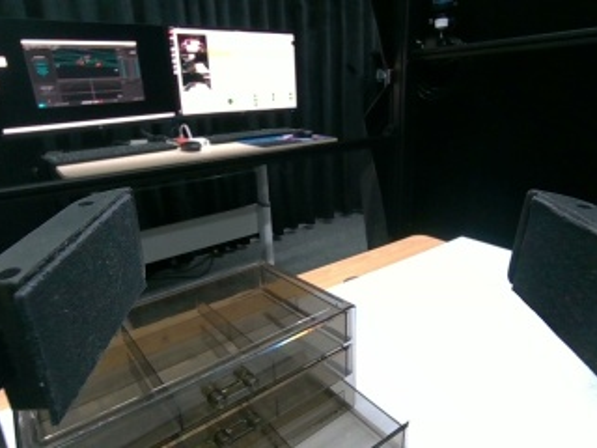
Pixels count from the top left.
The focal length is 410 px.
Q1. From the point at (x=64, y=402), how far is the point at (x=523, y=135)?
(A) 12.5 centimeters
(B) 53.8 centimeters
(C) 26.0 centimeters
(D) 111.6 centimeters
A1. D

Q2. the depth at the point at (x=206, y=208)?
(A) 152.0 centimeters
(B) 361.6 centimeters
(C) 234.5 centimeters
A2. C

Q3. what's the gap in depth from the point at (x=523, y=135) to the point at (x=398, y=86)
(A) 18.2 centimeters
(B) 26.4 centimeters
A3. B

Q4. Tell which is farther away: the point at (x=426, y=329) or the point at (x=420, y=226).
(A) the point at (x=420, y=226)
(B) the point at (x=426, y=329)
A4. A

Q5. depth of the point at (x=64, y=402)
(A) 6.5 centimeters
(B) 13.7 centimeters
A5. A

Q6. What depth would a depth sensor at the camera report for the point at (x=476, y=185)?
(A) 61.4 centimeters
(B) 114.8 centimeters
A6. B

